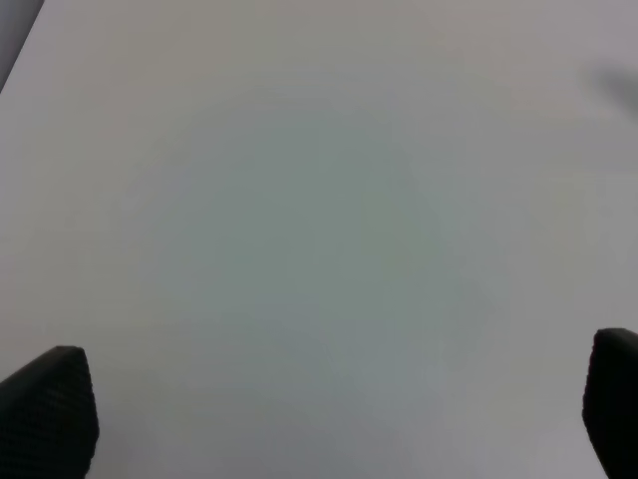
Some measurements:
Operator: More than 0.2 meters between the camera and the point at <190, 439>? Answer yes or no.
Robot: Yes
Operator: Where along the depth axis is the point at <244, 184>, counting from the camera?
Robot: 0.442 meters
Operator: What is the distance between the camera and the point at <242, 298>?
Robot: 0.392 meters
Operator: Quick check: how far is the point at <190, 439> from the point at <25, 281>?
Robot: 0.150 meters
Operator: what is distance of the point at <25, 281> to the camera
Robot: 0.389 meters
Operator: If you measured straight from the point at <244, 184> to the point at <497, 400> with a ruler, what would you get?
Robot: 0.225 meters
Operator: Which would the camera see as farther away: the point at <497, 400> or the point at <567, 162>?
Robot: The point at <567, 162>
